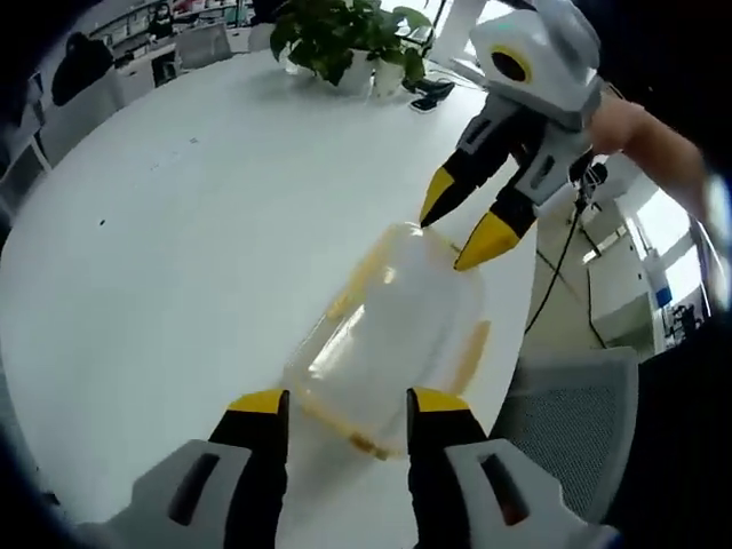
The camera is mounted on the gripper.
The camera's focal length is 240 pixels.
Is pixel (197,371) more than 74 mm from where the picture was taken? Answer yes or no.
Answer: yes
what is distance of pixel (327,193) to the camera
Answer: 299 mm
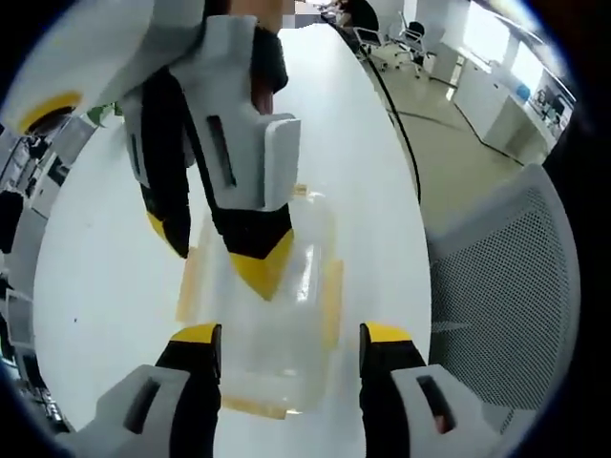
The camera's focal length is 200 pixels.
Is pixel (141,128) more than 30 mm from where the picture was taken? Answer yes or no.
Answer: yes
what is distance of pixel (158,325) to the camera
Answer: 186 mm
